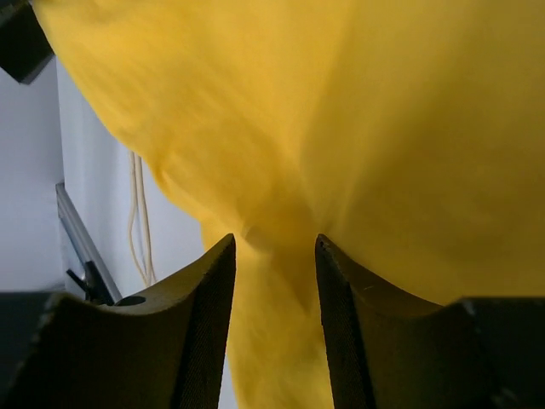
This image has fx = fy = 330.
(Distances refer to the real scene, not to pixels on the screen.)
the point at (476,266) to the point at (228,96) dist: 16 cm
Euclidean the point at (490,160)–the point at (205,72): 17 cm
estimated depth of the point at (186,65): 23 cm
the point at (490,160) camera depth: 12 cm
the point at (476,266) depth: 13 cm
